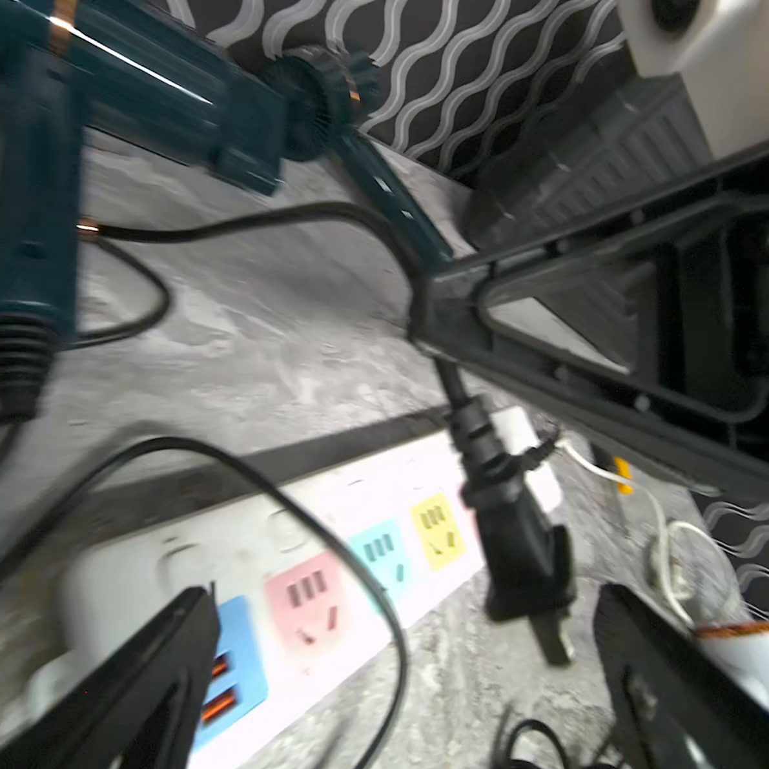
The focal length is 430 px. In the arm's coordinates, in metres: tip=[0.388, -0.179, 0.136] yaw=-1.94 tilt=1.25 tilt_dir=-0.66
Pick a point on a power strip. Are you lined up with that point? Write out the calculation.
Power strip: at (304, 631)
Going straight down, the gripper lands at: (232, 658)
Error right in the image ≈ 0.026 m
Error up in the image ≈ 0.010 m
Image right, in the arm's axes = (cos(yaw), sin(yaw)) = (cos(-1.94), sin(-1.94)) = (-0.361, -0.933)
Image up, in the arm's axes = (-sin(yaw), cos(yaw)) = (0.933, -0.361)
Move = error right × image right + error up × image up = 0.026 × (-0.361, -0.933) + 0.010 × (0.933, -0.361) = (0.000, -0.028) m
Target = tip + move = (0.388, -0.179) + (0.000, -0.028) = (0.388, -0.207) m
Length of the move = √(0.000² + (-0.028)²) = 0.028 m
Lined up (within 0.02 m)? 0.028 ≥ 0.02, so no
